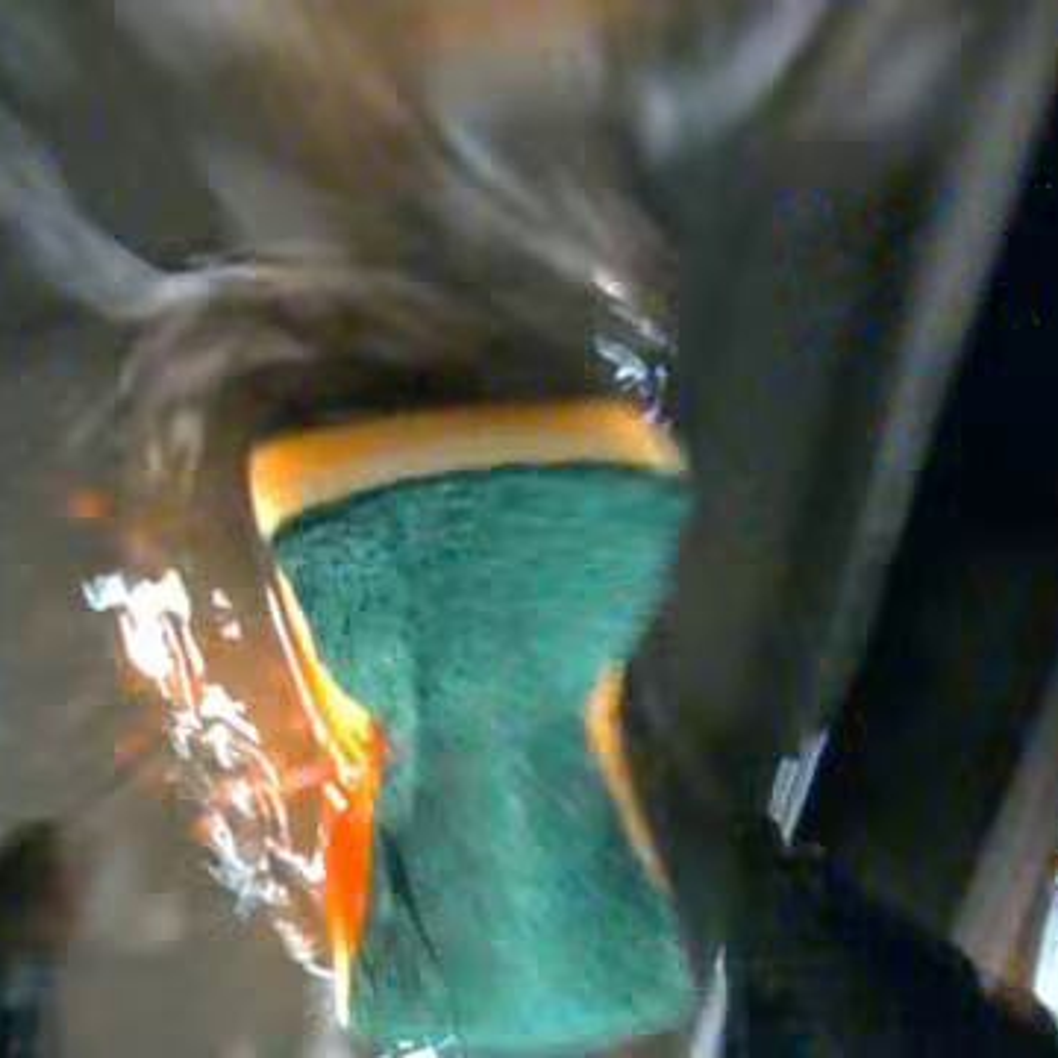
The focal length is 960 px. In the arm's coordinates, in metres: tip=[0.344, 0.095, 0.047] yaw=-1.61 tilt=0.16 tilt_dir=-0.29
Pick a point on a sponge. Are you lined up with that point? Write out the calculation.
Sponge: pixel (483, 733)
Going straight down, the gripper lands at: (386, 738)
Offset right in the picture ~ 0.012 m
Offset up in the picture ~ 0.000 m
Picture right, in the arm's axes = (cos(yaw), sin(yaw)) = (cos(-1.61), sin(-1.61)) = (-0.039, -0.999)
Picture up, in the arm's axes = (-sin(yaw), cos(yaw)) = (0.999, -0.039)
Move = offset right * picture right + offset up * picture up = 0.012 * (-0.039, -0.999) + 0.000 * (0.999, -0.039) = (0.000, -0.012) m
Target = tip + move = (0.344, 0.095) + (0.000, -0.012) = (0.344, 0.083) m
Length of the move = sqrt(0.000**2 + (-0.012)**2) = 0.012 m
Lined up (within 0.02 m)? 0.012 < 0.02, so yes
